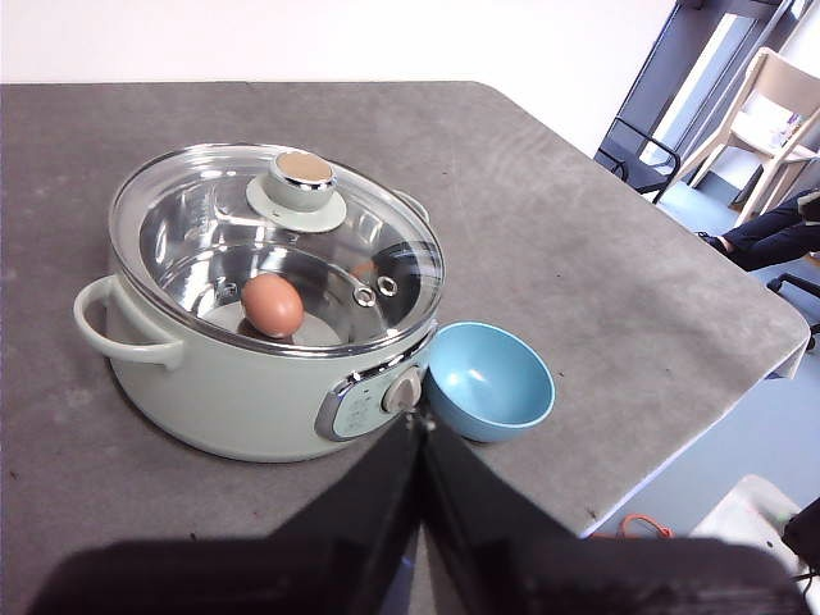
- the lid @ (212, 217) L/R of the gripper: Left.
- the lid depth from viewpoint: 18.6 inches.
- the blue bowl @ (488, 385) approach depth from the jaw tips: 14.8 inches.
- gripper tip distance to the egg: 13.3 inches.
